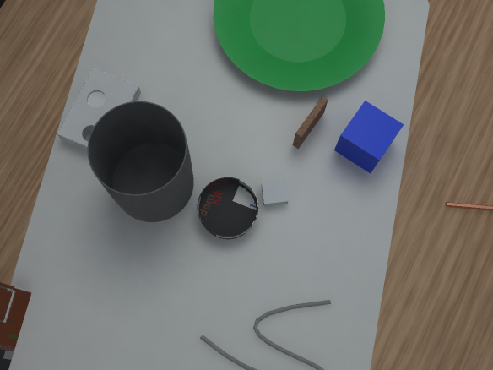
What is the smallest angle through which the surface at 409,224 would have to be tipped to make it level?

0°

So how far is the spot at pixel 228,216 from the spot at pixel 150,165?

10.9 centimetres

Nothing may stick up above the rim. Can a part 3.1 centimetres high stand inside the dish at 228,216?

nope

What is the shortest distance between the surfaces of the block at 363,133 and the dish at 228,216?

11.0 centimetres

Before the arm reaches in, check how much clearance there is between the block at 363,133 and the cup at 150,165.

16.7 centimetres

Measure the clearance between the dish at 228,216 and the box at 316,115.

7.5 centimetres

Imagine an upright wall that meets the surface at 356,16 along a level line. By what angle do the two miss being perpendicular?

20°

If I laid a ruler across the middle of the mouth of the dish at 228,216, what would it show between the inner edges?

6.7 centimetres

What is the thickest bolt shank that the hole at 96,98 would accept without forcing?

2.2 centimetres

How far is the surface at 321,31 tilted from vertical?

90°

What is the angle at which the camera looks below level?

74°

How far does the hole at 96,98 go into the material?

0.4 centimetres

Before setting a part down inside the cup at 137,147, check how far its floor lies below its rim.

11.4 centimetres

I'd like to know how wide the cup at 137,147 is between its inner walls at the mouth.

9.6 centimetres

